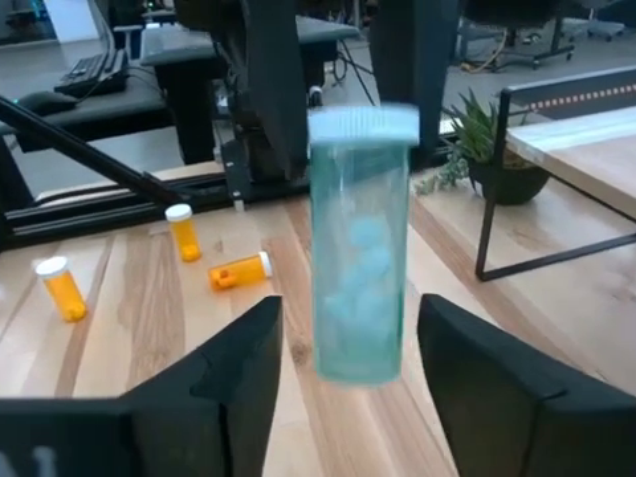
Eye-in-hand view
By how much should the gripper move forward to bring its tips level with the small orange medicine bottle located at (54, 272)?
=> Around 259 millimetres
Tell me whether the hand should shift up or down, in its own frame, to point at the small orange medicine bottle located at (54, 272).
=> Down
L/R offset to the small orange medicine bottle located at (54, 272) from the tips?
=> Left by 246 millimetres
